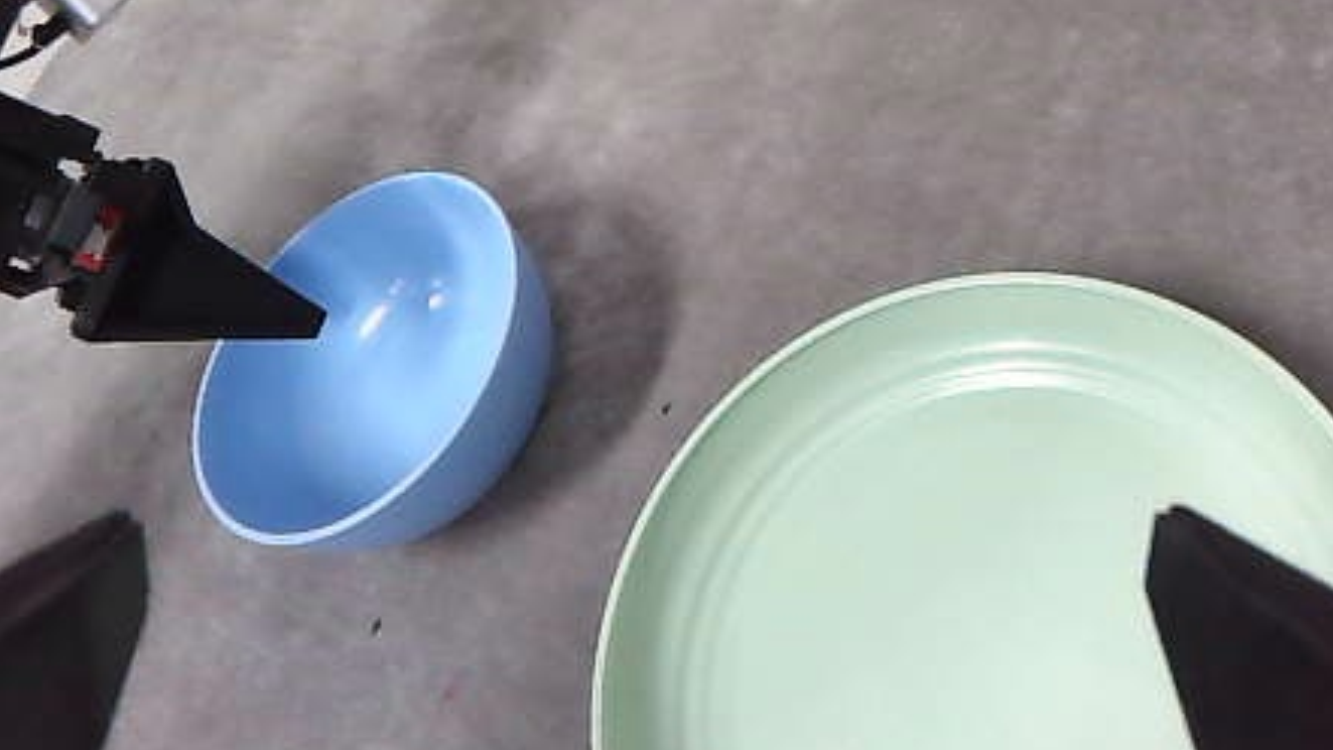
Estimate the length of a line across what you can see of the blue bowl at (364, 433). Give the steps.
Physical span ≈ 12.8 cm
Opposite edges: (272, 542), (495, 207)
Span in the image = √((495 − 272)² + (542 − 207)²) = 402 px
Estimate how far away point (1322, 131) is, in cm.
36.7
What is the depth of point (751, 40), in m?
0.504
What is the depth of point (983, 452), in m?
0.363
